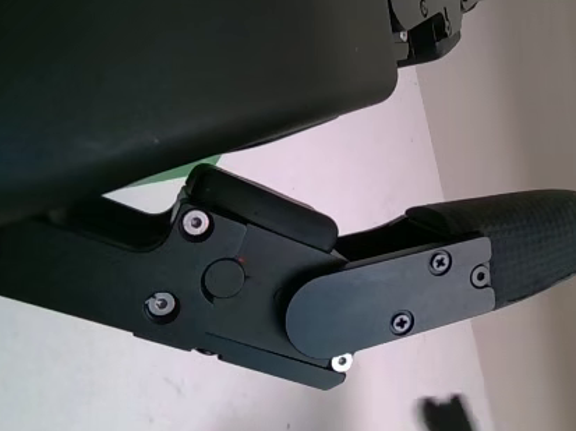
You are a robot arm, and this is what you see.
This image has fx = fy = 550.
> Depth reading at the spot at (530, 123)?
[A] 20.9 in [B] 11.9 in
[A]
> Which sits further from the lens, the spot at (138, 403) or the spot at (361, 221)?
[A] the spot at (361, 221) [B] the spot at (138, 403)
[A]
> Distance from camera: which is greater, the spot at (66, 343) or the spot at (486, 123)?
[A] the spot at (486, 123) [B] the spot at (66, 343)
[A]
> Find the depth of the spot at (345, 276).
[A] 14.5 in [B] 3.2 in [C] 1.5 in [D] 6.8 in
[B]
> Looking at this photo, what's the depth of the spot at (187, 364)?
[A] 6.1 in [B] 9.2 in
[B]
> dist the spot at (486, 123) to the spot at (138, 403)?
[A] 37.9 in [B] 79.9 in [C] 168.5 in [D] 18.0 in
[D]
